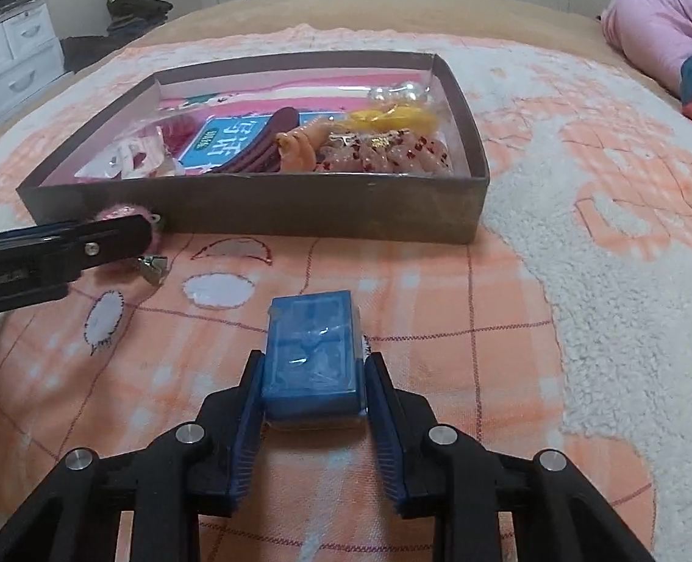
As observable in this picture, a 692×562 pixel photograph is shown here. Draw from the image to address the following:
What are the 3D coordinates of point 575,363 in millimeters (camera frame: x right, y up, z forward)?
(92, -33, 127)

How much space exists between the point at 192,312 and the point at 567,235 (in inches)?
7.61

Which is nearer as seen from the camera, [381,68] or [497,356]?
[497,356]

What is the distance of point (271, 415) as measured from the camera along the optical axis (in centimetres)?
10.3

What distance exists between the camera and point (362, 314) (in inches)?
6.09

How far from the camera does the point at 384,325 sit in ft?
0.489

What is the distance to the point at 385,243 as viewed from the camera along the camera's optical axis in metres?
0.185

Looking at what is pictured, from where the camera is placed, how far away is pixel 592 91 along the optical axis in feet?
1.130

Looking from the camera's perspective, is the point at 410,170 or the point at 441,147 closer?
the point at 410,170

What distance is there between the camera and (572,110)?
294 mm

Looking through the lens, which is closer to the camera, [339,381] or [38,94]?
[339,381]

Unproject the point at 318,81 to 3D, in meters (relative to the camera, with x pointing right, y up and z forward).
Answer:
(-0.024, 0.194, 0.330)

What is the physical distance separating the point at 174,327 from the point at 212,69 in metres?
0.306

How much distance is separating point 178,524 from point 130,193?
17.8 centimetres

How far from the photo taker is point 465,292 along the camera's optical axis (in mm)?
159

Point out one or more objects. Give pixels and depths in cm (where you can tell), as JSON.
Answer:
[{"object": "blue case", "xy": [313, 352], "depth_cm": 11.4}, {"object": "fluffy clip", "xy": [155, 234]}]

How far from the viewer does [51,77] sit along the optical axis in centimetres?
104.8

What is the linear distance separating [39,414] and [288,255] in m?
0.144
